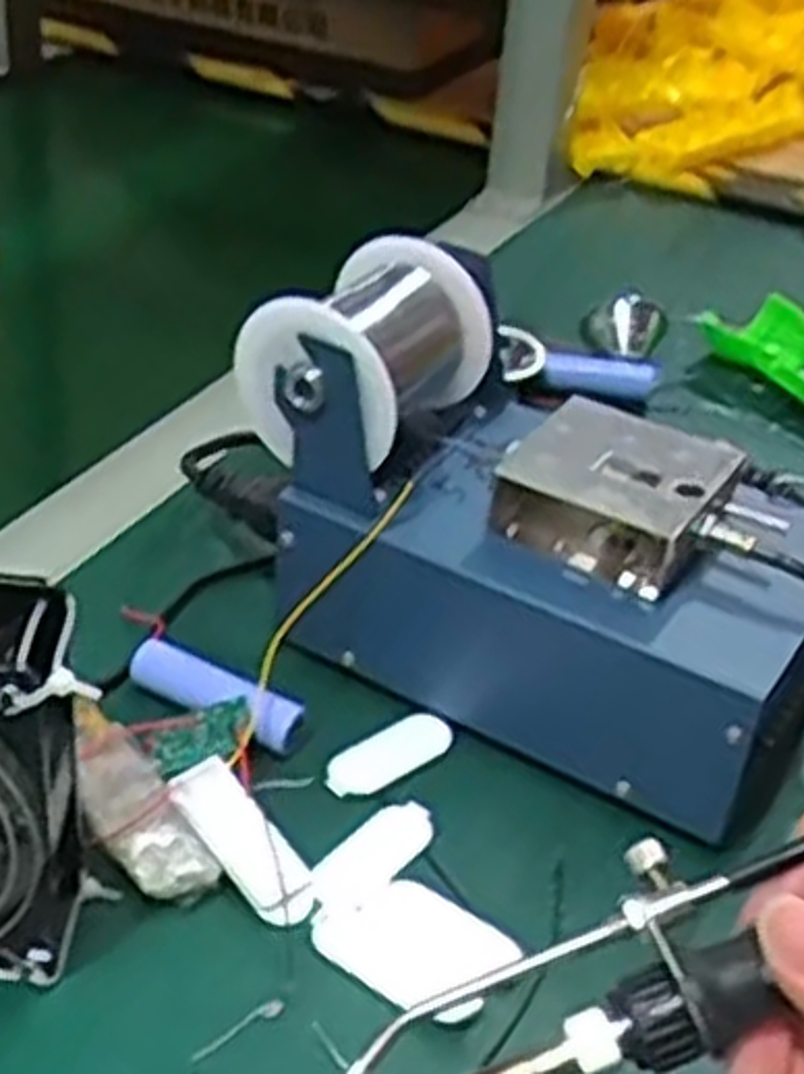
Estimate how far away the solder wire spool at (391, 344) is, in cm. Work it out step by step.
Endpoints: (252, 428), (483, 289)
Physical span: about 9.8 cm
Span in pixels = sqrt((483 - 252)^2 + (428 - 289)^2) = 270 px
Focal length: about 1410 px
Distance from the camera = focal length * physical span / span in pixels = 1410 * 9.8 / 270 = 51.2 cm
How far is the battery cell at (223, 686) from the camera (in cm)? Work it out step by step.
Endpoints: (133, 654), (295, 732)
Physical span: about 6.6 cm
Span in pixels = sqrt((295 - 133)^2 + (732 - 654)^2) = 180 px
Distance from the camera = focal length * physical span / span in pixels = 1410 * 6.6 / 180 = 51.7 cm
